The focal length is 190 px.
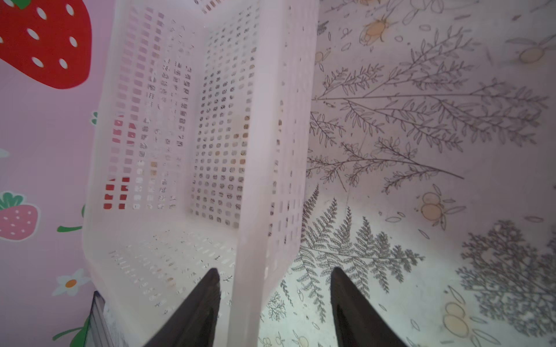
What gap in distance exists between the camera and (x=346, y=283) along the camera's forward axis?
80 mm

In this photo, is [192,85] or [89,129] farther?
[89,129]

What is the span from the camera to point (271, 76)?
7.6cm

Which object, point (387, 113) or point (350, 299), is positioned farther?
point (387, 113)

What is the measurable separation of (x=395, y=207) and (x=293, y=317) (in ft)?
0.406

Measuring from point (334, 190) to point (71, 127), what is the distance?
0.533 m

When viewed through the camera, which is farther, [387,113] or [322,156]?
[322,156]

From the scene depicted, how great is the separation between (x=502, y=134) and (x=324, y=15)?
0.527 ft

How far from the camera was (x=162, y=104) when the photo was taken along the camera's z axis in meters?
0.270

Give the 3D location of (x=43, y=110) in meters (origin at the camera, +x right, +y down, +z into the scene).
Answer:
(-0.437, -0.105, 0.367)

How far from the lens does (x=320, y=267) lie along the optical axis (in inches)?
6.38

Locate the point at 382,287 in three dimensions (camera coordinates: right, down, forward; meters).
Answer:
(0.074, 0.076, 0.134)

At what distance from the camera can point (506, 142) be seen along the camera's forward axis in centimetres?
10.7

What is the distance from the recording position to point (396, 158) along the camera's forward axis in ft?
0.451

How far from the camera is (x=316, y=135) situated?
0.576 ft

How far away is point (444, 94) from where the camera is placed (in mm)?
125

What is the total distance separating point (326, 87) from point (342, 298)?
154mm
